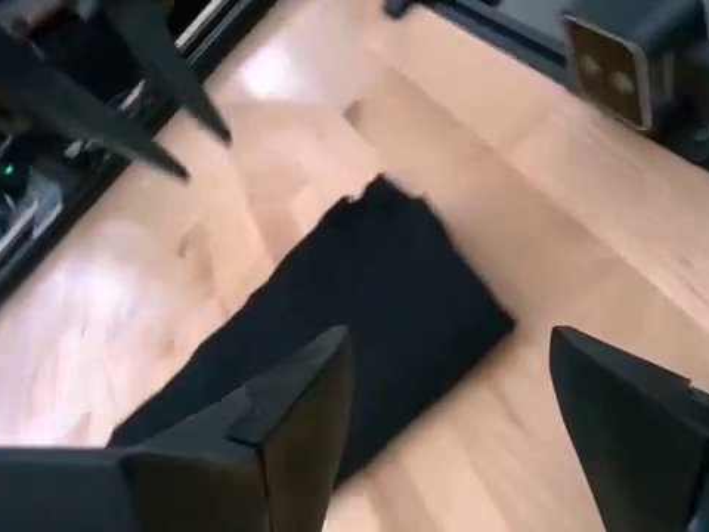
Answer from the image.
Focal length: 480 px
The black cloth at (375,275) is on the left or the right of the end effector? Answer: Left.
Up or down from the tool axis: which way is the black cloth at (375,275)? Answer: Down.
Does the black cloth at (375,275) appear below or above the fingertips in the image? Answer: Above.
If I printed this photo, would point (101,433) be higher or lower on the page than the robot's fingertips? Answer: Lower.
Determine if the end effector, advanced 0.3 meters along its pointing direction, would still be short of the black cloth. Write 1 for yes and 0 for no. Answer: 0
